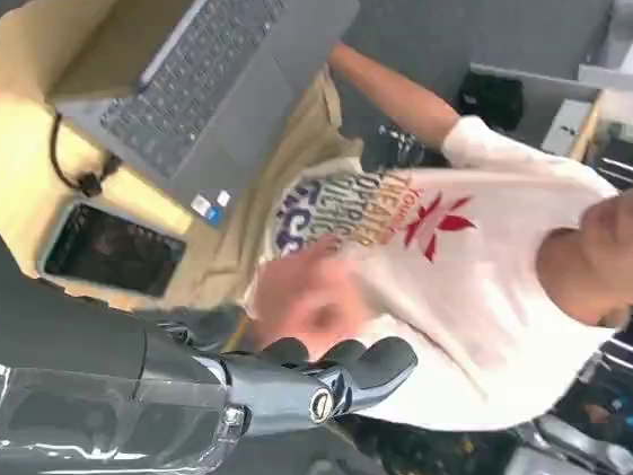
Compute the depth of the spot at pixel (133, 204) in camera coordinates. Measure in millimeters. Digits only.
496
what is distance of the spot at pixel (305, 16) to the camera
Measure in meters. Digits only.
0.577
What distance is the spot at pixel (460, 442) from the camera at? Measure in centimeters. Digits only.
174.1
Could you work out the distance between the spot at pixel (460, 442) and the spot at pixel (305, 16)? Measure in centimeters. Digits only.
161.4
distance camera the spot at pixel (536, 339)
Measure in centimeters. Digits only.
60.8
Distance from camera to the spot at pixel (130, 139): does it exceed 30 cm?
Yes.
